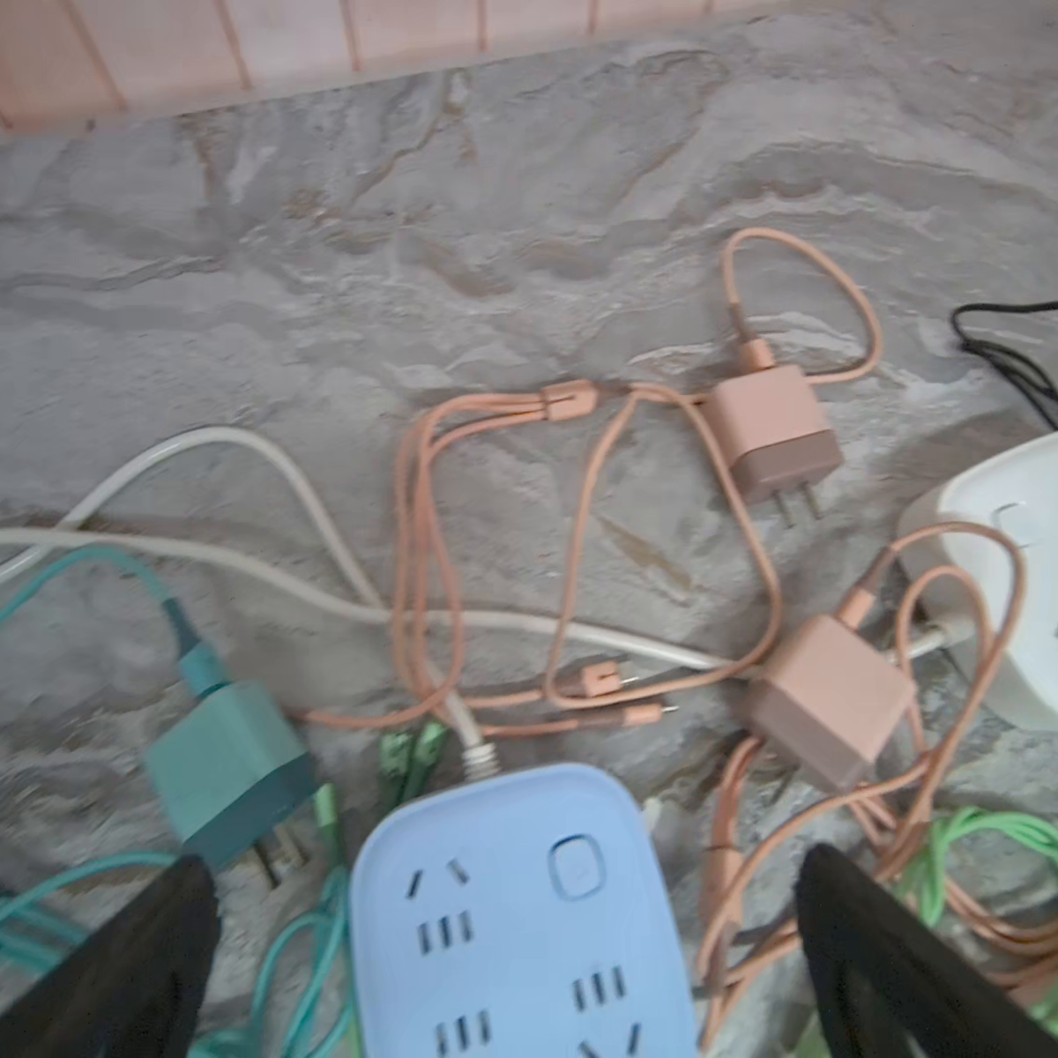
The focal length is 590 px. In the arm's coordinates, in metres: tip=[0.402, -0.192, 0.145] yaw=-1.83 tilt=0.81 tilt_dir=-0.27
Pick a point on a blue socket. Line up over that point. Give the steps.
Blue socket: pixel (517, 915)
Going straight down, the gripper lands at: (496, 824)
Gap right in the image: about 0.006 m
Gap up in the image: about -0.024 m
Image right, in the arm's axes = (cos(yaw), sin(yaw)) = (cos(-1.83), sin(-1.83)) = (-0.256, -0.967)
Image up, in the arm's axes = (-sin(yaw), cos(yaw)) = (0.967, -0.256)
Move = gap right * image right + gap up * image up = 0.006 * (-0.256, -0.967) + (-0.024) * (0.967, -0.256) = (-0.025, 0.000) m
New position = tip + move = (0.402, -0.192) + (-0.025, 0.000) = (0.377, -0.192) m
Length of the move = sqrt((-0.025)^2 + 0.000^2) = 0.025 m
Lined up to begin with (within 0.02 m)? 0.025 >= 0.02, so no
